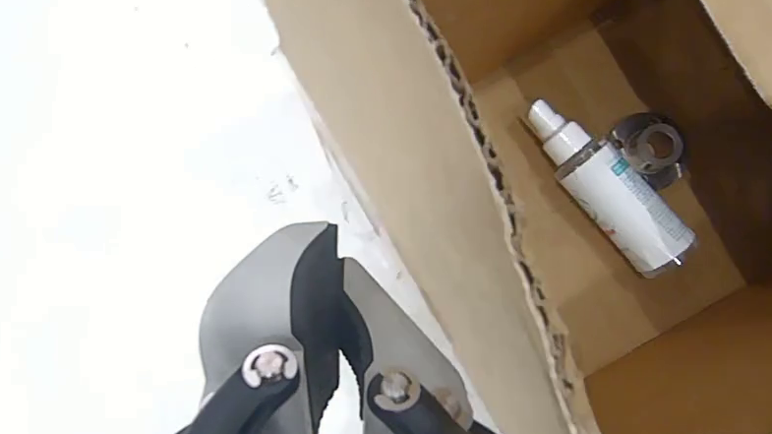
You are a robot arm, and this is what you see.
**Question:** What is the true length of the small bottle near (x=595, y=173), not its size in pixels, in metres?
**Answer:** I'd say 0.139 m.

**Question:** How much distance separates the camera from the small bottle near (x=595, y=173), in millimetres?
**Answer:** It's 298 mm away.

